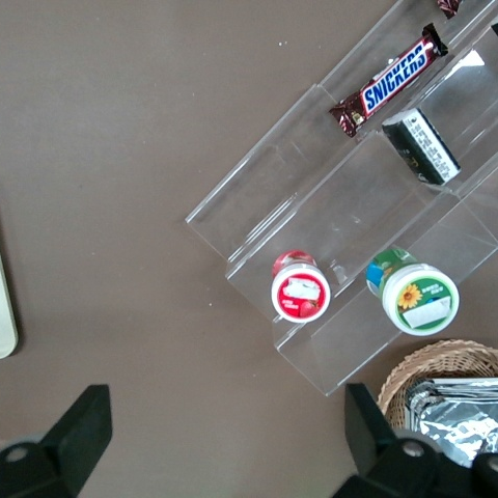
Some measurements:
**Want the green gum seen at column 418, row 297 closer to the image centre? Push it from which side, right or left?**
Right

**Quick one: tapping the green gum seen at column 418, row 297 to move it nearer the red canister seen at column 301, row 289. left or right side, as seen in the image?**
Right

